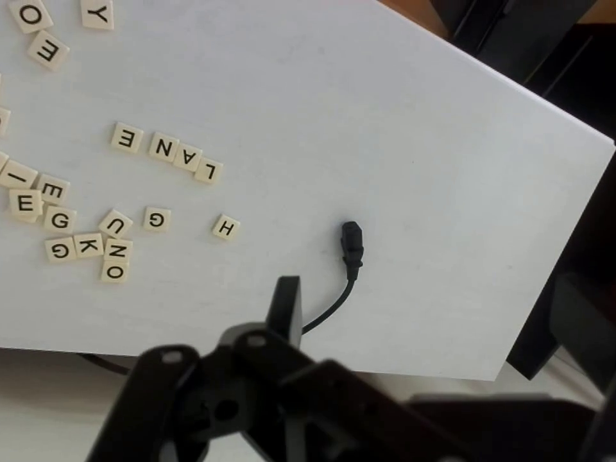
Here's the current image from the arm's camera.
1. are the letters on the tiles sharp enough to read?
Yes, most of the letters are readable, though a few tiles are cut off or covered.
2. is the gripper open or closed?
It looks open, with a gap between the dark fingers at the bottom and nothing visibly held.
3. From this vantage point, how far off is the letter tiles @ (128,136), in centimeters?
Roughly 35.9 cm.
4. What is the depth value of the white table @ (447,167), in centimeters?
Roughly 47.9 cm.
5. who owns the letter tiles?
Can't tell from a photo, nothing in it shows who owns them.
6. If I'm looking through this camera, how far away is the spot at pixel (171,153), in centimeters?
Roughly 37.4 cm.
